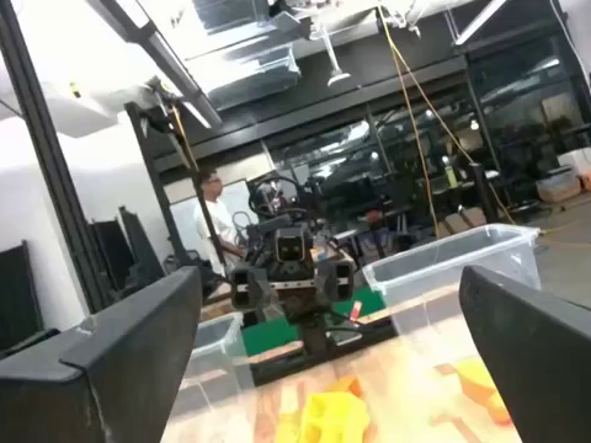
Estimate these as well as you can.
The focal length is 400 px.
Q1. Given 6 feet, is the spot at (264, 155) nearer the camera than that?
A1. No

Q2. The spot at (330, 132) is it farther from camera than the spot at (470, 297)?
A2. Yes

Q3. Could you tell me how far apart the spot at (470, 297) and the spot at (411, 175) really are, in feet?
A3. 15.2 feet

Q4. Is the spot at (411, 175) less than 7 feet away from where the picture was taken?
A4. No

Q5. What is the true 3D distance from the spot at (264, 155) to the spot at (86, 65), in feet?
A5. 6.5 feet

